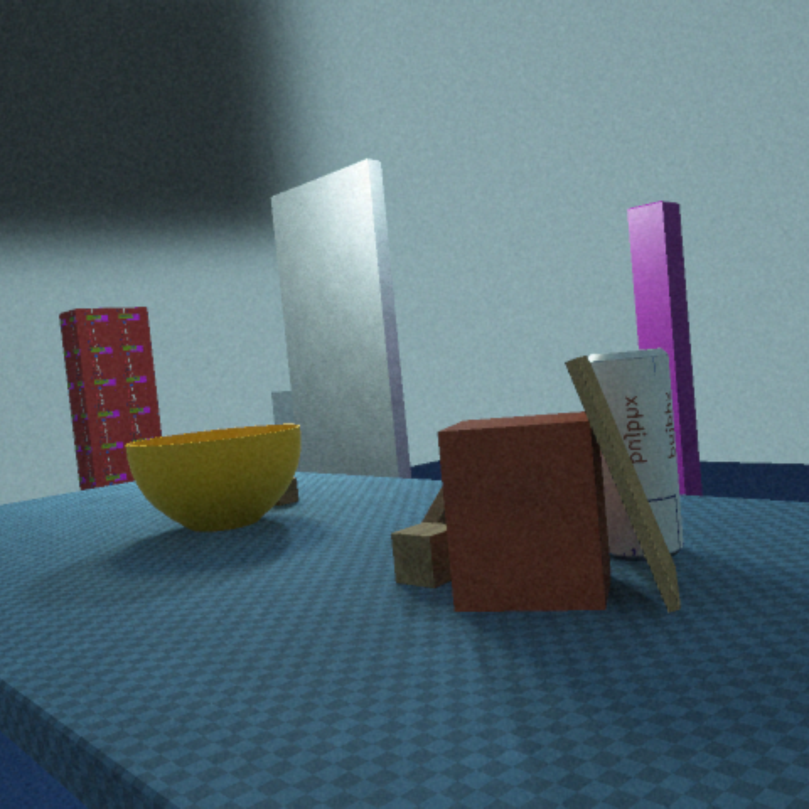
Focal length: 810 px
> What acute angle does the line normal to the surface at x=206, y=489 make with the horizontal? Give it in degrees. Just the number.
25
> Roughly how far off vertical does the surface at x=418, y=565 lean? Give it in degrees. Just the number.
0
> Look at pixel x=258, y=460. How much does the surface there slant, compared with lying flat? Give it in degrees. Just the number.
80
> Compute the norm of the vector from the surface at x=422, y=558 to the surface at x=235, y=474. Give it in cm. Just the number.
27.6
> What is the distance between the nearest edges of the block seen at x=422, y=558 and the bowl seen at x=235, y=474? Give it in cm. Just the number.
24.1
